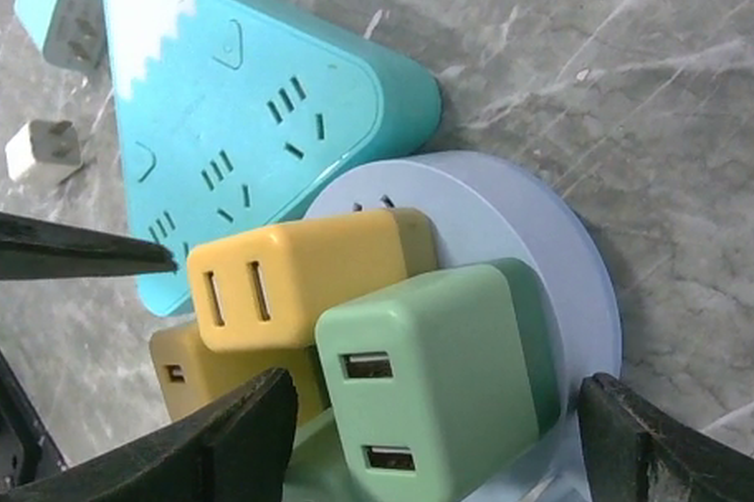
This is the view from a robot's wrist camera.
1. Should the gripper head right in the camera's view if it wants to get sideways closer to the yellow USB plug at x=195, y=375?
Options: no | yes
no
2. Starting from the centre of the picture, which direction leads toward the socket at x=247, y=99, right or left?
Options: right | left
left
